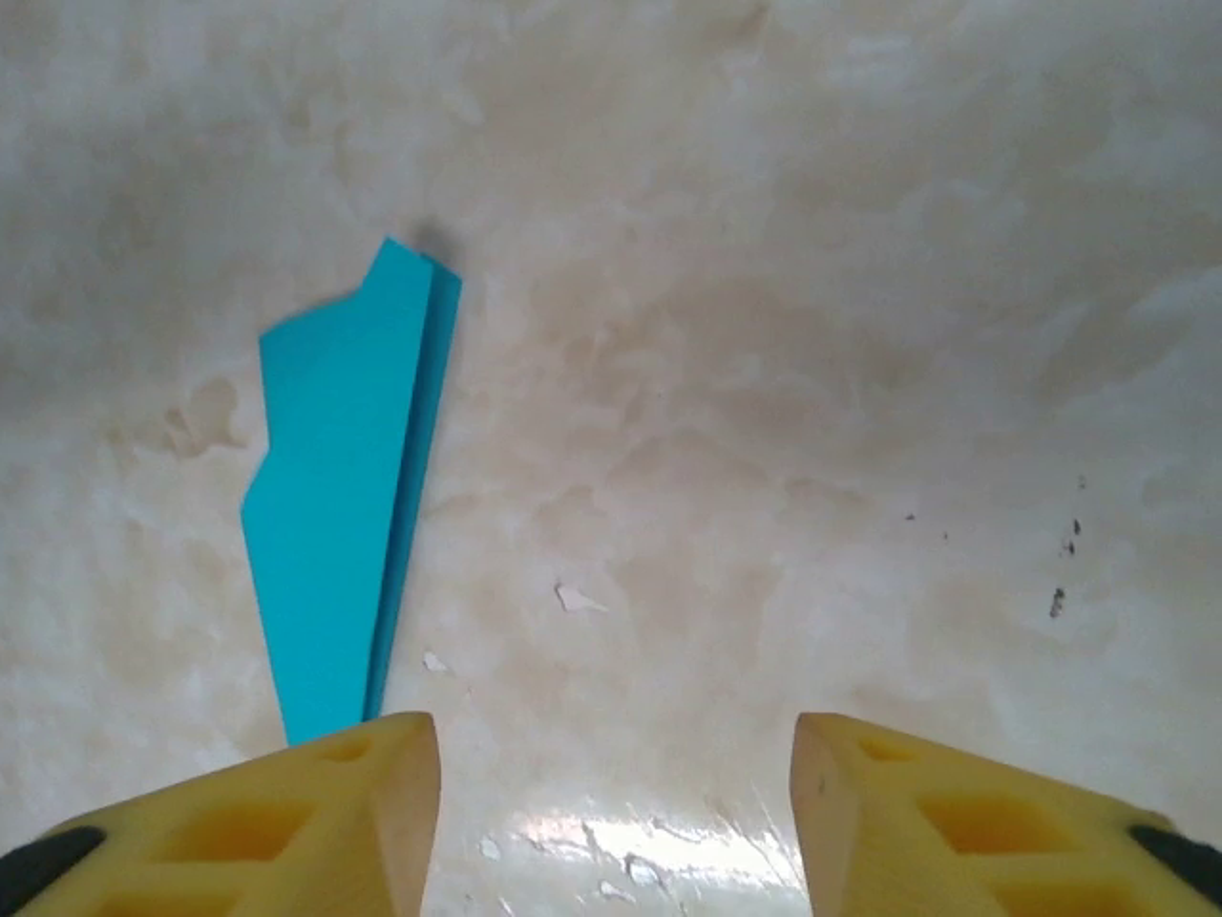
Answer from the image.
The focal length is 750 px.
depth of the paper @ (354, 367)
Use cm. Approx. 21.8 cm.
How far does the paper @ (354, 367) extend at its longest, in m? Approx. 0.142 m.
